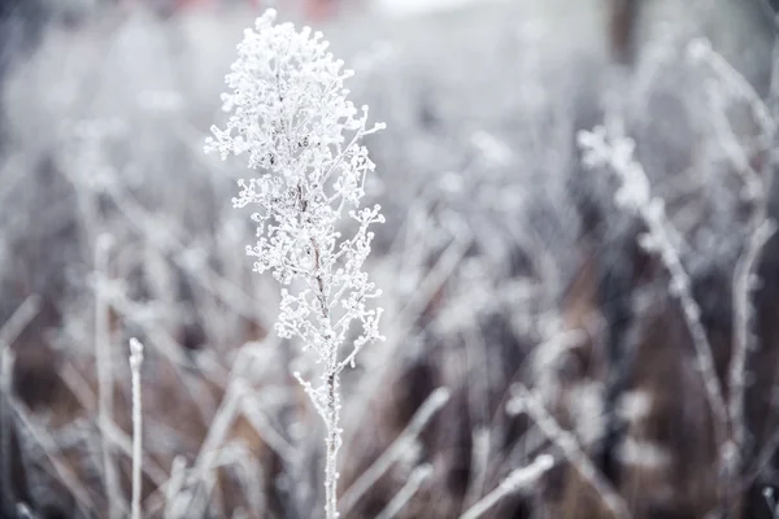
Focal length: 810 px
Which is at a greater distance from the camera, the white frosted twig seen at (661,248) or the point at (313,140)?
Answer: white frosted twig seen at (661,248)
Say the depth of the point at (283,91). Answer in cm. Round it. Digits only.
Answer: 32
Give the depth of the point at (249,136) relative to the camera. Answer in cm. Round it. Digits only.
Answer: 31
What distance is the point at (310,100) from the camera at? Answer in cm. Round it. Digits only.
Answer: 32
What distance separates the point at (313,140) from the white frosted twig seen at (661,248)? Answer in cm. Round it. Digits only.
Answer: 26
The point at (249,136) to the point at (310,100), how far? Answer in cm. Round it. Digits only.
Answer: 3
